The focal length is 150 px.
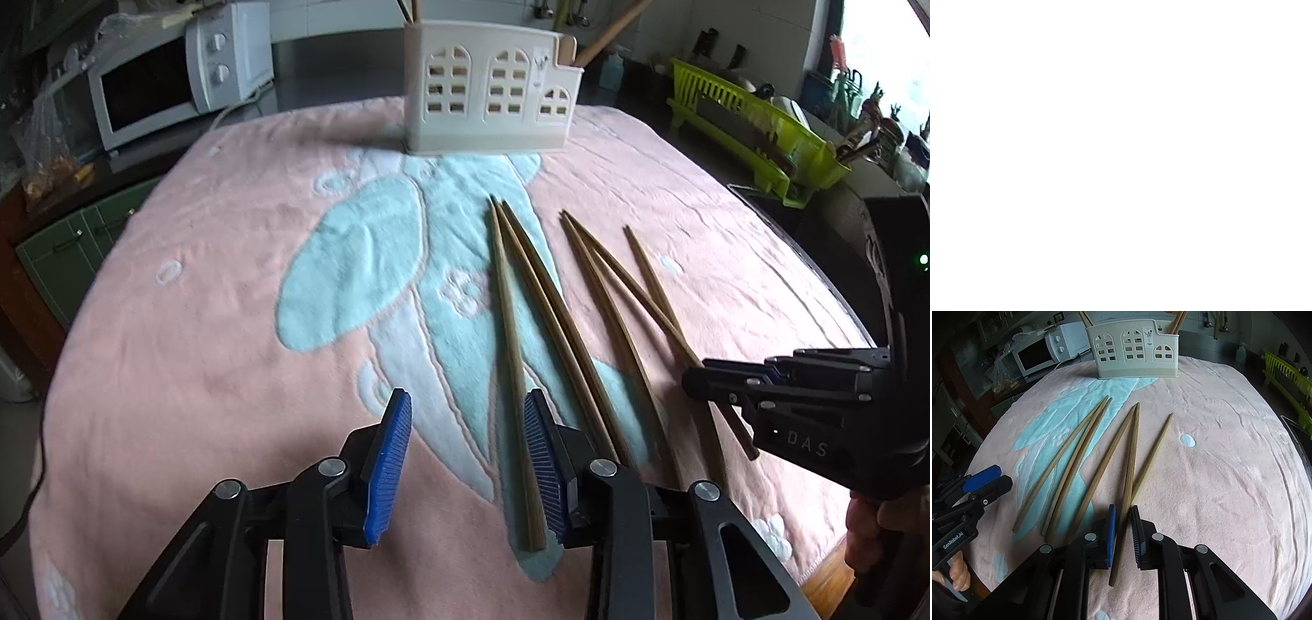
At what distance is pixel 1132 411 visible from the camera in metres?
0.207

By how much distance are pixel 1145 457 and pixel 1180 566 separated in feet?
0.406

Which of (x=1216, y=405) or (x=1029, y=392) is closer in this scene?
(x=1216, y=405)

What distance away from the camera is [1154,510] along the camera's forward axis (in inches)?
5.08

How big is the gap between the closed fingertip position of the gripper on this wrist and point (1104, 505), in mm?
21

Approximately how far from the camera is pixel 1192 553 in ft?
0.212

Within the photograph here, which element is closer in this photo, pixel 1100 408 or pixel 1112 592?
pixel 1112 592

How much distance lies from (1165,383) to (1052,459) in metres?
0.258

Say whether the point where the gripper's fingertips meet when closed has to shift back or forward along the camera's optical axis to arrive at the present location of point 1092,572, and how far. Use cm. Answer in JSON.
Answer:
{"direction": "back", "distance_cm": 2.4}

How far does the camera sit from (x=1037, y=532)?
132mm

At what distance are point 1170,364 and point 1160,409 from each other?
15.5 centimetres

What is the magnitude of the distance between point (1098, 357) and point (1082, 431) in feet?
0.686

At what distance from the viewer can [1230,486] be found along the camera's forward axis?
0.125m

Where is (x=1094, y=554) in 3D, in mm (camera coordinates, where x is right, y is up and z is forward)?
(-14, -43, 69)

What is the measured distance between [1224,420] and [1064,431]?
25.3 cm

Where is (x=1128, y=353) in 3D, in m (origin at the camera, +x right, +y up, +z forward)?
(0.016, 0.255, 0.235)

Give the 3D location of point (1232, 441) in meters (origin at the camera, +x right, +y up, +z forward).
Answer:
(0.152, 0.043, 0.154)

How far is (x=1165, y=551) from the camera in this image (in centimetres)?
6.5

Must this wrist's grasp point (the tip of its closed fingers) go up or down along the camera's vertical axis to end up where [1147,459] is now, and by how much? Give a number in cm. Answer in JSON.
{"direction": "up", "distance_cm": 5.2}

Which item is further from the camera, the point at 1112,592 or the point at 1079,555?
the point at 1112,592

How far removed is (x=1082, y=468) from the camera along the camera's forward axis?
166 millimetres

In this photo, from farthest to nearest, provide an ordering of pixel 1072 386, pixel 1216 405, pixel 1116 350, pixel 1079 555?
pixel 1072 386 > pixel 1116 350 > pixel 1216 405 > pixel 1079 555

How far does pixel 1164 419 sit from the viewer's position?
189 mm

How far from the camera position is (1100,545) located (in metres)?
0.074

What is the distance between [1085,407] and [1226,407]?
256 millimetres

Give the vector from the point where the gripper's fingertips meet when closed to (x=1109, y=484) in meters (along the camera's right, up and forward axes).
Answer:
(-0.014, 0.024, 0.021)

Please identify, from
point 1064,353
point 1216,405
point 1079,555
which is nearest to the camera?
point 1079,555
